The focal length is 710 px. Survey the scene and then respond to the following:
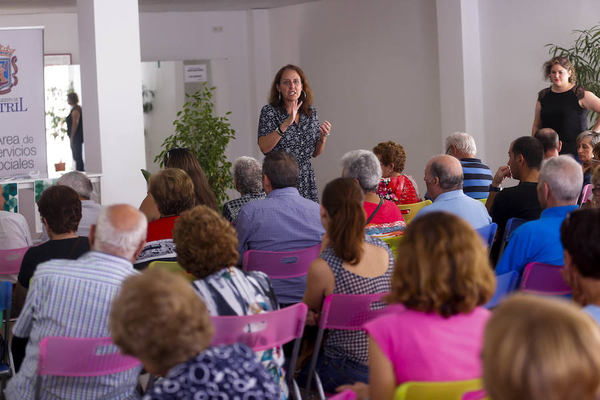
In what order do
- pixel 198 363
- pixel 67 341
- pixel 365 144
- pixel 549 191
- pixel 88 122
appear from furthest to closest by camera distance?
1. pixel 365 144
2. pixel 88 122
3. pixel 549 191
4. pixel 67 341
5. pixel 198 363

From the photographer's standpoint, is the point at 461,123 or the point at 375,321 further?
the point at 461,123

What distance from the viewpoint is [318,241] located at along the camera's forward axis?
3.50 m

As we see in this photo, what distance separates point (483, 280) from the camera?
68.9 inches

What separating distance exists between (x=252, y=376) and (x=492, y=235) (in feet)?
7.45

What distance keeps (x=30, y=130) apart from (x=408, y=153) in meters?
4.76

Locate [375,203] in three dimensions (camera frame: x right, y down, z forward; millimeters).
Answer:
(398, 19, 3742)

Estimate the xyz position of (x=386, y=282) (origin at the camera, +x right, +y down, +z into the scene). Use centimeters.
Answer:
(33, 31, 266)

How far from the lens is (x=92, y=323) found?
225cm

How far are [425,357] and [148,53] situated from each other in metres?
8.48

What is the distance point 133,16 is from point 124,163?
50.4 inches

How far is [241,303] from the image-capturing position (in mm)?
2326

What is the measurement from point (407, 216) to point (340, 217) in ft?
5.75

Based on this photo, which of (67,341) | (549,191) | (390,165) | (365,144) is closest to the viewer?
(67,341)

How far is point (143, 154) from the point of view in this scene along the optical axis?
6.23m

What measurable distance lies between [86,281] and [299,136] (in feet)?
10.7

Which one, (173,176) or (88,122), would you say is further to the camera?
(88,122)

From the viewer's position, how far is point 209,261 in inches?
91.7

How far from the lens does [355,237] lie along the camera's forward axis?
262 cm

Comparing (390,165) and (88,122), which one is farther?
(88,122)

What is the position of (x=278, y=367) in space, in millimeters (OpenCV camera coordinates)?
(-74, 572, 2414)

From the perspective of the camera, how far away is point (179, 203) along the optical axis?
358 cm

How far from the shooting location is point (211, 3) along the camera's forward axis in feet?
29.5
